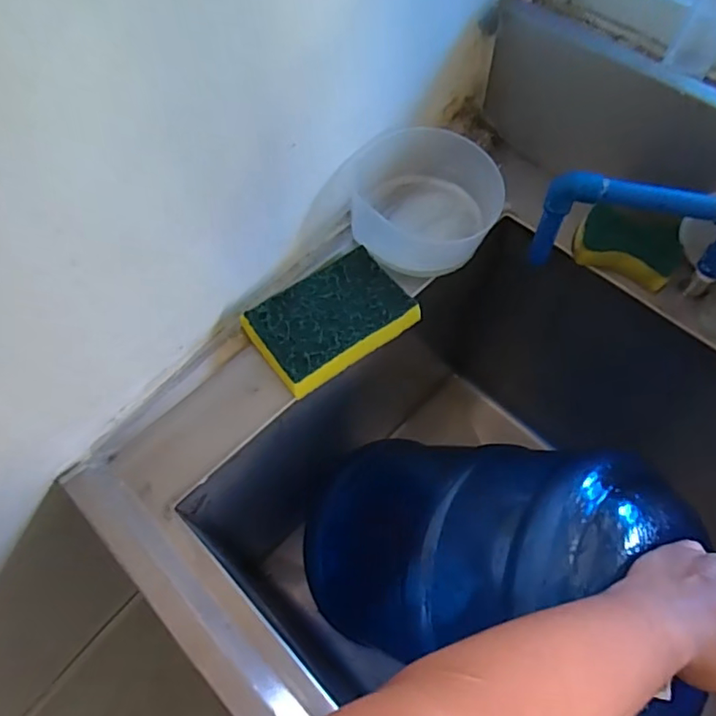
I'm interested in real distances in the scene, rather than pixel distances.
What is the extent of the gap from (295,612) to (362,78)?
635mm

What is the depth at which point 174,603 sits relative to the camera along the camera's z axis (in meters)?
0.405

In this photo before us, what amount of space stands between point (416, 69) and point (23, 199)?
1.291ft

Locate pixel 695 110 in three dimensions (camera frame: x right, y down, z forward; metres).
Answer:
(0.299, -0.219, 0.483)

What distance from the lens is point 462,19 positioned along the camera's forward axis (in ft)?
1.817

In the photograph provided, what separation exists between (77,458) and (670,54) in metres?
0.654

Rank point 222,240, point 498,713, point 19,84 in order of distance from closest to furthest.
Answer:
point 498,713 < point 19,84 < point 222,240

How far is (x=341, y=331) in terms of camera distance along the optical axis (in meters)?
0.502

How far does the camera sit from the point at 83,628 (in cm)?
70.4

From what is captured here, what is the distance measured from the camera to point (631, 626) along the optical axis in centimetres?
31.2

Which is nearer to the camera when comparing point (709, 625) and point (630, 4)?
point (709, 625)

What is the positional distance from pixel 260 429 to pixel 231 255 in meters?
0.156

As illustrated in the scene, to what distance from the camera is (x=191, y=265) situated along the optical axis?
0.449 metres

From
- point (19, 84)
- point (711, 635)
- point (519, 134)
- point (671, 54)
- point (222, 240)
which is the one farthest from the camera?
point (519, 134)

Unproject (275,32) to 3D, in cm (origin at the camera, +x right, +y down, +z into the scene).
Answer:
(-5.8, -23.0, 38.5)

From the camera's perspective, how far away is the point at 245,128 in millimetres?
400

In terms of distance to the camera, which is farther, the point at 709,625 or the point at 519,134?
the point at 519,134

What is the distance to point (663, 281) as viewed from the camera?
0.546 meters

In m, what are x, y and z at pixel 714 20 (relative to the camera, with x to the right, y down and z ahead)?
(0.314, -0.298, 0.480)

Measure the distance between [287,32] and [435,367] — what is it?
61.6cm

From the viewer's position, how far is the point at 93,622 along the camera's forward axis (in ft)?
2.333

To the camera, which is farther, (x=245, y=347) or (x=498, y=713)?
(x=245, y=347)

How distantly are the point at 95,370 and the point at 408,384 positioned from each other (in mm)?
564
